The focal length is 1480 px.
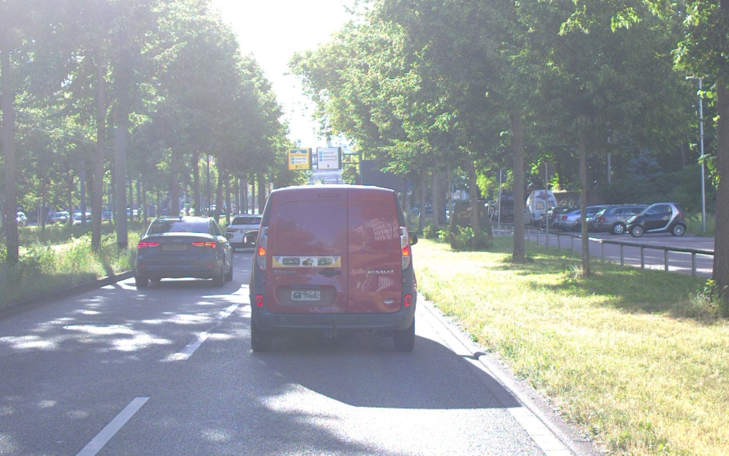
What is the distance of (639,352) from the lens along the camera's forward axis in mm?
14296

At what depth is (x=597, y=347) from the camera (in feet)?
48.7

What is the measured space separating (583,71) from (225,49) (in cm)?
2950

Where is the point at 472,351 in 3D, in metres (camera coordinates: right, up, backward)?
(1.16, -1.31, -15.88)

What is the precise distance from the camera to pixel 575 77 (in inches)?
1130

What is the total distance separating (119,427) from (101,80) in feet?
99.9

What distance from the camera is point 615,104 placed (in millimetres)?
27439

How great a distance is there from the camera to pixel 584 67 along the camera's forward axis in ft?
94.1

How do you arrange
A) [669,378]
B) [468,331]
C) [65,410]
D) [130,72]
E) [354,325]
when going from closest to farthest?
[65,410] → [669,378] → [354,325] → [468,331] → [130,72]

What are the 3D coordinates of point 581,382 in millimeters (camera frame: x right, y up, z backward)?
(1742, -1235, -11881)

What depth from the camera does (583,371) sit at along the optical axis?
501 inches

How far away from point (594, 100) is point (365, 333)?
14971mm

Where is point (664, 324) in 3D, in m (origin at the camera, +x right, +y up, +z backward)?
(3.56, -1.13, -17.56)

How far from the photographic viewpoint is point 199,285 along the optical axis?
2880cm

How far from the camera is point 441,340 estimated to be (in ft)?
55.6

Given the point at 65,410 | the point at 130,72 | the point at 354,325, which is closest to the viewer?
the point at 65,410

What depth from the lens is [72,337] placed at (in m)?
17.5

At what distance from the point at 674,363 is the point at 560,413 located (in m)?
2.92

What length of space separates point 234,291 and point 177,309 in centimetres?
482

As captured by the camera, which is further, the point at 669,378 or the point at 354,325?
the point at 354,325

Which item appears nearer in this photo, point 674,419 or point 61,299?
point 674,419

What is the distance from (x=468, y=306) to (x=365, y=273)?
6.56 metres
